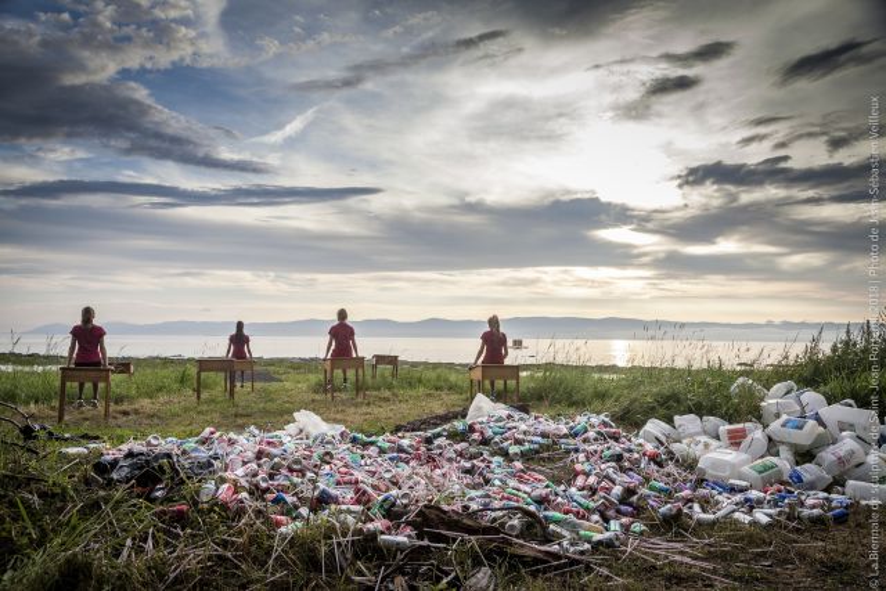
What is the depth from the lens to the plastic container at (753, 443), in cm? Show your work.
Edge pixels: (763, 431), (744, 454)
Actual span across the view ≈ 30.1 cm
Span in the image = sqrt((763 - 744)^2 + (454 - 431)^2) = 30 px
Focal length ≈ 650 px
Depth = focal length * actual span / span in the image = 650 * 30.1 / 30 = 652.2 cm
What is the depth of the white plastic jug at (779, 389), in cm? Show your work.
Edge pixels: (765, 398), (796, 384)
Actual span across the view ≈ 42.1 cm
Span in the image = sqrt((796 - 765)^2 + (398 - 384)^2) = 34 px
Depth = focal length * actual span / span in the image = 650 * 42.1 / 34 = 804.9 cm
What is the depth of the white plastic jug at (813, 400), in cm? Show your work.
Edge pixels: (800, 405), (824, 396)
Actual span across the view ≈ 28.8 cm
Span in the image = sqrt((824 - 800)^2 + (405 - 396)^2) = 26 px
Depth = focal length * actual span / span in the image = 650 * 28.8 / 26 = 720.0 cm
